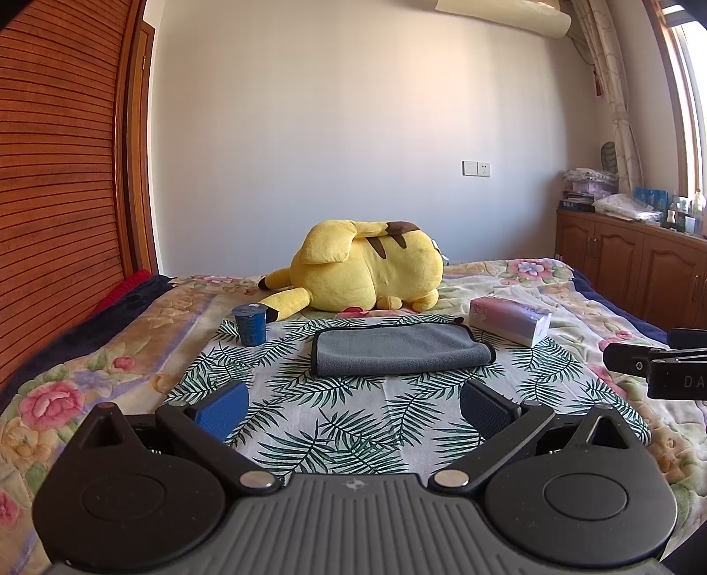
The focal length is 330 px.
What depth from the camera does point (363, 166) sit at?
5.318 feet

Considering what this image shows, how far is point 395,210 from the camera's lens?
5.604 ft

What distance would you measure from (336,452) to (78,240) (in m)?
0.753

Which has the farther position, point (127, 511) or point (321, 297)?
point (321, 297)

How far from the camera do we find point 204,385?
17.61 inches

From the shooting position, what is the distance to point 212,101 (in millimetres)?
1437

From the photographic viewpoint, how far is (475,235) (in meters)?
1.761

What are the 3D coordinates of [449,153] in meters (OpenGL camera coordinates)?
(0.499, 0.829, -1.605)

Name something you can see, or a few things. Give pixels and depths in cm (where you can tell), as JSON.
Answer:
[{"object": "yellow plush toy", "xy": [367, 272], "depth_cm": 77.3}, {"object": "tissue pack", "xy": [508, 320], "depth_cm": 56.7}, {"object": "wooden wardrobe", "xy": [58, 199]}, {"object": "palm-leaf cloth", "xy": [354, 425], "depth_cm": 37.3}, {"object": "blue cup", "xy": [251, 325], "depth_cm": 56.2}, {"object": "grey towel", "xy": [400, 352], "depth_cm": 52.4}]

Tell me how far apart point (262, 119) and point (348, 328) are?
4.745 feet

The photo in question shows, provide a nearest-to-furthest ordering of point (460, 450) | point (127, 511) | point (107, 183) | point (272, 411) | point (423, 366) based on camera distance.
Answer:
point (127, 511)
point (460, 450)
point (272, 411)
point (423, 366)
point (107, 183)

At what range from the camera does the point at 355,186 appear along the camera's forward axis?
165.7 centimetres

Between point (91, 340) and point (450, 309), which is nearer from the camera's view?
point (91, 340)

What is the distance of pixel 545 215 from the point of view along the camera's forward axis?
1.717m

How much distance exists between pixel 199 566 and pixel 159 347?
639 millimetres

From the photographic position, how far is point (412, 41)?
136.4 centimetres

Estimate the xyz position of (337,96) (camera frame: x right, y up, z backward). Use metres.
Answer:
(-0.105, 1.104, -1.480)

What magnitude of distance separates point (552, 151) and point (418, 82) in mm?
906
